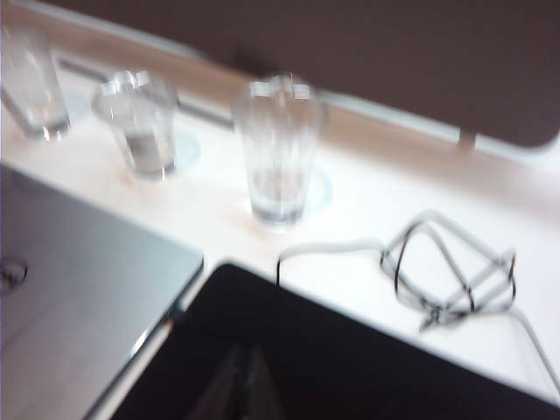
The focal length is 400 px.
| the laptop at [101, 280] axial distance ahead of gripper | 23.8 centimetres |
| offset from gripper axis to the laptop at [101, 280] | left 18.0 centimetres, down 18.9 centimetres |
